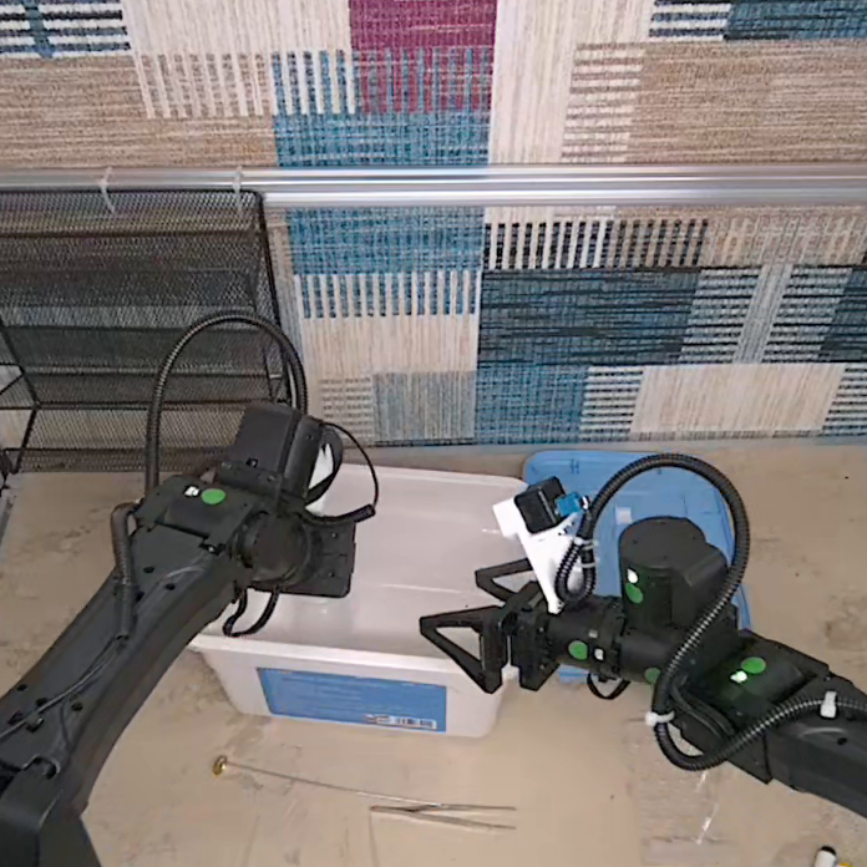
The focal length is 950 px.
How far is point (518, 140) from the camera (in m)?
0.96
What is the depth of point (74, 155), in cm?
95.3
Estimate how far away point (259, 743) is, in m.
0.97
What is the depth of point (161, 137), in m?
0.95
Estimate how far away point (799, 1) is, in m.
0.86
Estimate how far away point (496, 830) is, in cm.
90.9
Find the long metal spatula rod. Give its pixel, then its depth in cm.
(222, 765), 94.8 cm
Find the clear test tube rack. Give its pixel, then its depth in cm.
(680, 826), 89.4 cm
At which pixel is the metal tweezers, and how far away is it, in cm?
(425, 809), 91.9 cm
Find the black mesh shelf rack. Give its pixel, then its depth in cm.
(108, 330), 112.3 cm
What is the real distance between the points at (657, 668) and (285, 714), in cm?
42.7
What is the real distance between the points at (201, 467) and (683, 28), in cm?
61.6
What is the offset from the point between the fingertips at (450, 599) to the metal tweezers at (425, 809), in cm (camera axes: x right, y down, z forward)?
-1.8, 21.2, 14.6
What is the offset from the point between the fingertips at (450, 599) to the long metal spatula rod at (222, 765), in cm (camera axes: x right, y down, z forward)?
-22.2, 17.7, 17.4
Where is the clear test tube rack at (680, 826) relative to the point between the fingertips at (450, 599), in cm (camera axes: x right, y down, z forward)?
22.3, 22.2, 12.1
